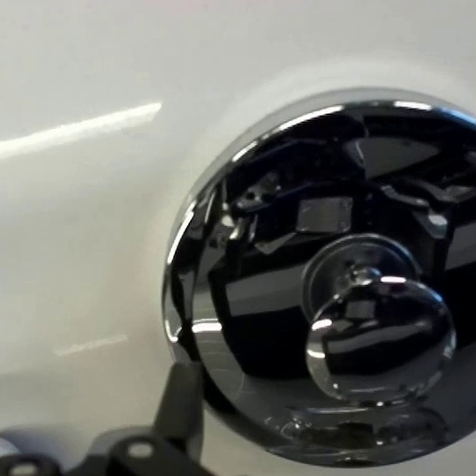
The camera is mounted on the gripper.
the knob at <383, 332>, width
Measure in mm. Close to 46 millimeters.
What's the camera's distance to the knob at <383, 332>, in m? Around 0.198 meters.
